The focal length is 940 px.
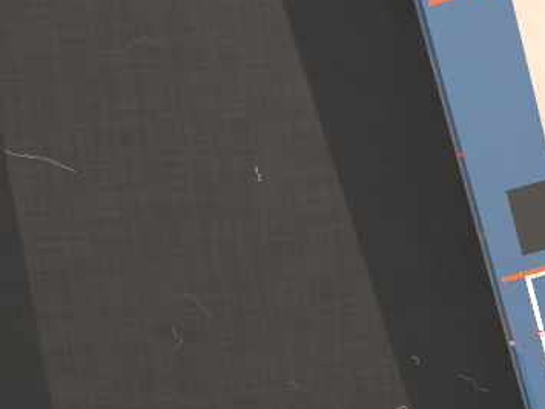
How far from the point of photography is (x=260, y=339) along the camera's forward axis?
23.6cm

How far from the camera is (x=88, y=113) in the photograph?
221 millimetres

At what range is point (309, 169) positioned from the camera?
221 mm

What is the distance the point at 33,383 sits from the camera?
1246mm

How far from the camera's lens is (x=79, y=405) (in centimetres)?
24.6

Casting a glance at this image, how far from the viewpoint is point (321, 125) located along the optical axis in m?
0.217

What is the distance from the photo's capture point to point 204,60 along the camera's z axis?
0.705 ft

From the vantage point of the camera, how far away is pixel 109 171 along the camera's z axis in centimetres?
22.5
